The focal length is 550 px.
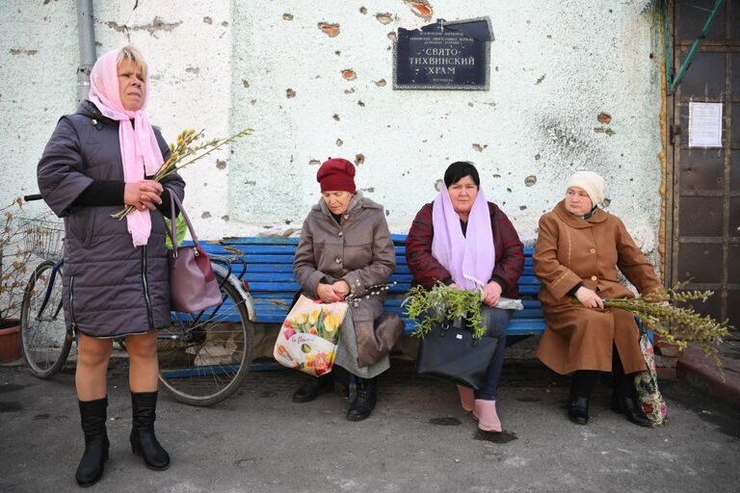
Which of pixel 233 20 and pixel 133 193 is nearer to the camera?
pixel 133 193

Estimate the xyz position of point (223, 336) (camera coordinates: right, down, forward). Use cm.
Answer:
(-104, 64, 390)

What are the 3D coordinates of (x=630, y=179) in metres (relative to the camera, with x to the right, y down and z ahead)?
(2.06, -0.53, 4.36)

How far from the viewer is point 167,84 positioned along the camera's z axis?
4.35 metres

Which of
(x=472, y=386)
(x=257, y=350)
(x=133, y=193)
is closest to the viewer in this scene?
(x=133, y=193)

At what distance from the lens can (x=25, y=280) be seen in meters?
4.38

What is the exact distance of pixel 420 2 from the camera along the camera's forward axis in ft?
14.2

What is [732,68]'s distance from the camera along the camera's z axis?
4336 mm

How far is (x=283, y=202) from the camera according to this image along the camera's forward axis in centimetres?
440

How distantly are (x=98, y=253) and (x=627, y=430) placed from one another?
2873 millimetres

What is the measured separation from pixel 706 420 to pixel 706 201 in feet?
6.23

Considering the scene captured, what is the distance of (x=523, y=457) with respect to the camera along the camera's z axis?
274cm

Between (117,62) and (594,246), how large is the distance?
9.22ft

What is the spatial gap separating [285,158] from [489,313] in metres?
2.08

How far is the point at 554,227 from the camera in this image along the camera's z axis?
3467mm

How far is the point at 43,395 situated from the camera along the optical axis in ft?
11.5

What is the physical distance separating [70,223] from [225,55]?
236 cm

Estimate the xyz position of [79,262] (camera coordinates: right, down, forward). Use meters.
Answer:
(-1.27, 0.07, 2.42)

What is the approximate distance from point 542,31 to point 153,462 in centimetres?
399

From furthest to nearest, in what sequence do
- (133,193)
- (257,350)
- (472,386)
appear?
(257,350)
(472,386)
(133,193)

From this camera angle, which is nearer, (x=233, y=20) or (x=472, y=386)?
(x=472, y=386)

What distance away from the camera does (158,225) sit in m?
2.56

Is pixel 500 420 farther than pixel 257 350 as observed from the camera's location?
No
